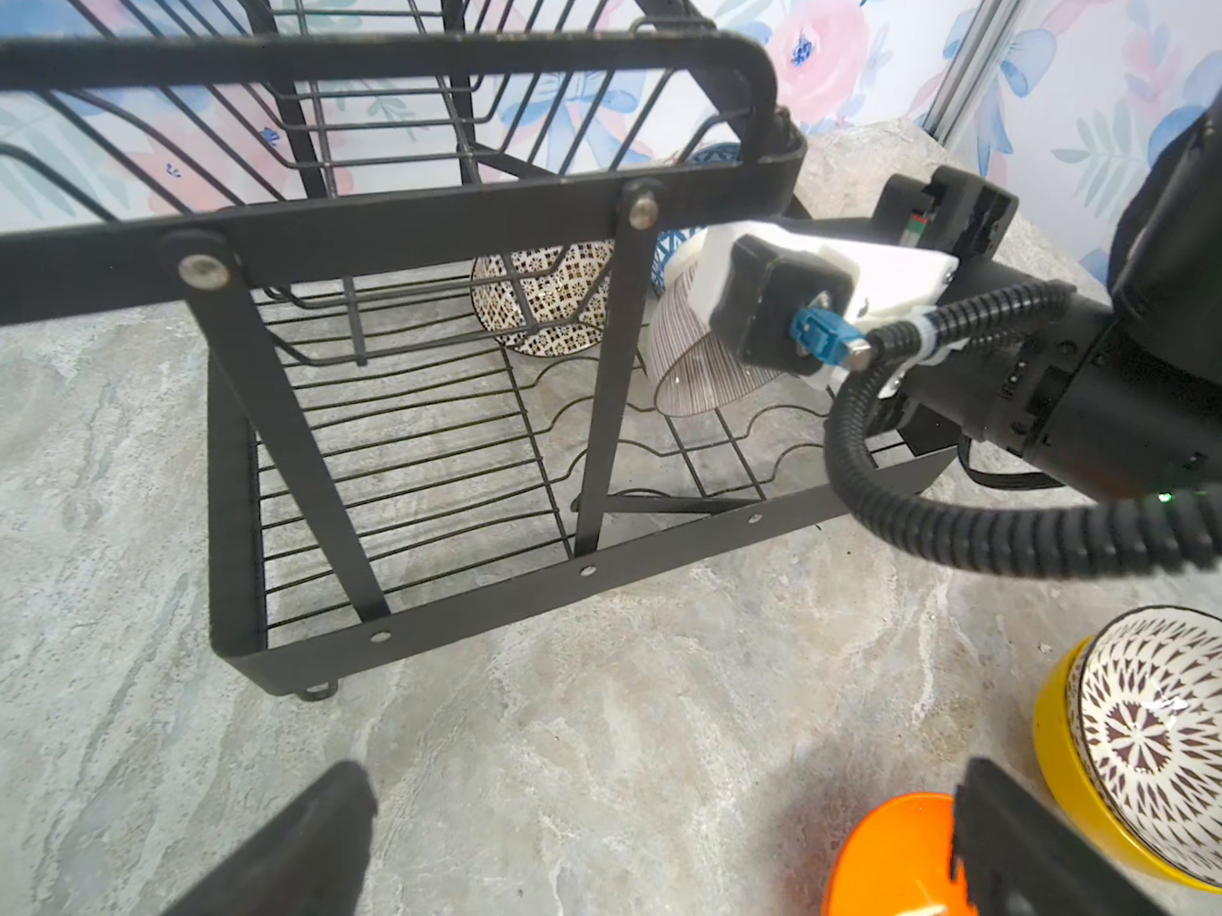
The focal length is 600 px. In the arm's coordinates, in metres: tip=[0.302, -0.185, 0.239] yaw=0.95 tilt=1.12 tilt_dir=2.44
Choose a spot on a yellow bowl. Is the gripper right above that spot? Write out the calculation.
Yellow bowl: pixel (1057, 752)
Going straight down, the gripper lands at: (582, 887)
Error right in the image ≈ 0.233 m
Error up in the image ≈ 0.050 m
Image right, in the arm's axes = (cos(yaw), sin(yaw)) = (cos(0.95), sin(0.95)) = (0.582, 0.813)
Image up, in the arm's axes = (-sin(yaw), cos(yaw)) = (-0.813, 0.582)
Move = error right × image right + error up × image up = 0.233 × (0.582, 0.813) + 0.050 × (-0.813, 0.582) = (0.095, 0.219) m
New position = tip + move = (0.302, -0.185) + (0.095, 0.219) = (0.397, 0.034) m
Length of the move = √(0.095² + 0.219²) = 0.239 m
Lined up (within 0.02 m)? 0.239 ≥ 0.02, so no
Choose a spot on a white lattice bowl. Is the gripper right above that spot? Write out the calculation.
White lattice bowl: pixel (1200, 740)
Going straight down, the gripper lands at: (582, 887)
Error right in the image ≈ 0.320 m
Error up in the image ≈ 0.057 m
Image right, in the arm's axes = (cos(yaw), sin(yaw)) = (cos(0.95), sin(0.95)) = (0.582, 0.813)
Image up, in the arm's axes = (-sin(yaw), cos(yaw)) = (-0.813, 0.582)
Move = error right × image right + error up × image up = 0.320 × (0.582, 0.813) + 0.057 × (-0.813, 0.582) = (0.140, 0.293) m
New position = tip + move = (0.302, -0.185) + (0.140, 0.293) = (0.442, 0.108) m
Length of the move = √(0.140² + 0.293²) = 0.325 m
Lined up (within 0.02 m)? 0.325 ≥ 0.02, so no
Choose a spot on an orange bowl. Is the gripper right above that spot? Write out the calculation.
Orange bowl: pixel (896, 915)
Going straight down, the gripper lands at: (582, 887)
Error right in the image ≈ 0.142 m
Error up in the image ≈ -0.011 m
Image right, in the arm's axes = (cos(yaw), sin(yaw)) = (cos(0.95), sin(0.95)) = (0.582, 0.813)
Image up, in the arm's axes = (-sin(yaw), cos(yaw)) = (-0.813, 0.582)
Move = error right × image right + error up × image up = 0.142 × (0.582, 0.813) + (-0.011) × (-0.813, 0.582) = (0.092, 0.109) m
New position = tip + move = (0.302, -0.185) + (0.092, 0.109) = (0.394, -0.076) m
Length of the move = √(0.092² + 0.109²) = 0.143 m
Lined up (within 0.02 m)? 0.143 ≥ 0.02, so no
